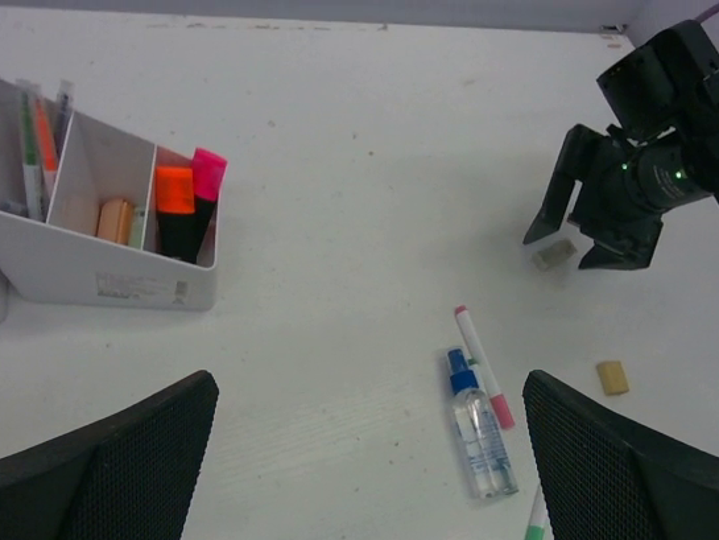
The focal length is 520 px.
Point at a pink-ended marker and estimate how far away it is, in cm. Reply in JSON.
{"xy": [461, 314], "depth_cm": 49.8}
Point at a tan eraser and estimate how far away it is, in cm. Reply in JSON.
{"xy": [611, 372], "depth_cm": 51.6}
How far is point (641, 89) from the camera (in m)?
0.361
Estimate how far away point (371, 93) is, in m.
0.597
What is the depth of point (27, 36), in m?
0.489
